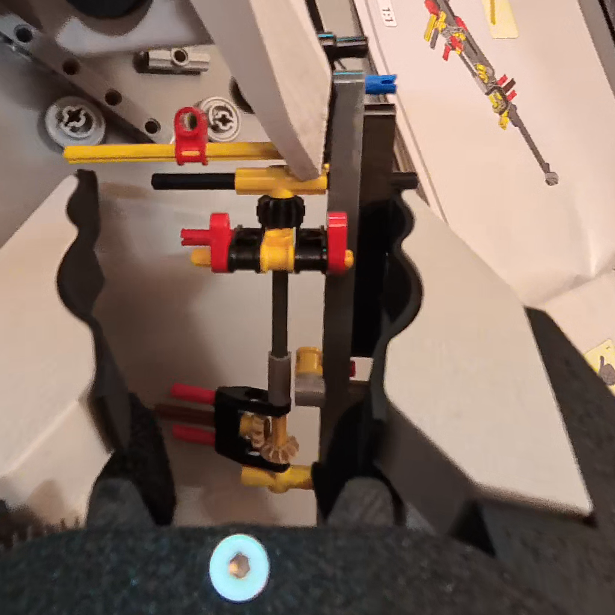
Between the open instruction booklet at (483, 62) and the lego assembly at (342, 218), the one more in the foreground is the lego assembly.
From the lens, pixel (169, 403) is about 0.170 metres away.
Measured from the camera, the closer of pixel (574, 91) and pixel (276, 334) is pixel (276, 334).
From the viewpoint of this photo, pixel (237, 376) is 0.186 metres away.
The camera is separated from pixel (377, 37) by 0.222 metres.
